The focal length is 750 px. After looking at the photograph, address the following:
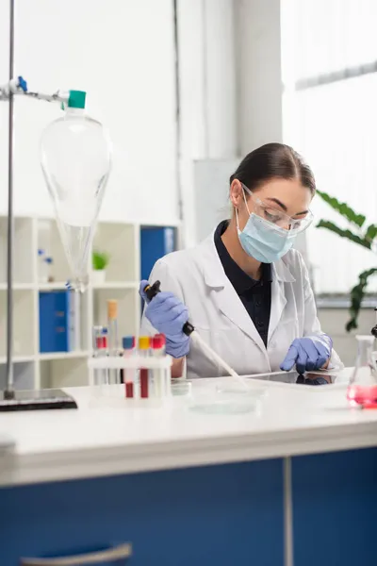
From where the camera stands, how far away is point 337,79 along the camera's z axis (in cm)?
430

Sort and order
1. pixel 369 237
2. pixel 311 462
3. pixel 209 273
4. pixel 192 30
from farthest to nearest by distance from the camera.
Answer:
pixel 192 30 > pixel 369 237 > pixel 209 273 > pixel 311 462

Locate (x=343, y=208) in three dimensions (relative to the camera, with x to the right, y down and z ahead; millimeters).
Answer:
(770, -367, 3719)

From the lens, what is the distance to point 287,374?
1822 millimetres

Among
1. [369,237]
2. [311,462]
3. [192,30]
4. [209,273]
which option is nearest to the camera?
[311,462]

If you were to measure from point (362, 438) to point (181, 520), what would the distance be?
0.32 metres

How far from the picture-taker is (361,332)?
4.15 meters

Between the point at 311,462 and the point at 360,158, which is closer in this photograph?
the point at 311,462

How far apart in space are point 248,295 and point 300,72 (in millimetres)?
2741

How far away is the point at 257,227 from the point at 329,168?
7.67ft

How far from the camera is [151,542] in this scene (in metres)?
1.06

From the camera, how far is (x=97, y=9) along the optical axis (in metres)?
4.20

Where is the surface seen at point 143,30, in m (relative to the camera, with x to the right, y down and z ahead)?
(-0.26, -1.47, 4.37)

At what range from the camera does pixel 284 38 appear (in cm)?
460

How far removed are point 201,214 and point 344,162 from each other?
0.90 m

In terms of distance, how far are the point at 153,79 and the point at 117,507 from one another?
3.68m

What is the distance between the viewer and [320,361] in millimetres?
1935

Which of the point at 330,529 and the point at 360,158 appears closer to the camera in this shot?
the point at 330,529

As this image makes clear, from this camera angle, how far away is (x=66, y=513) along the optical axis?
100 centimetres

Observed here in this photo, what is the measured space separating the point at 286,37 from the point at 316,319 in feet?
9.20

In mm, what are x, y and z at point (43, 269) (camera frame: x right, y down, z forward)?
(-686, -65, 3555)

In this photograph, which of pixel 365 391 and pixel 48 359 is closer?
pixel 365 391

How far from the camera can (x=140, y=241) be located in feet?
13.4
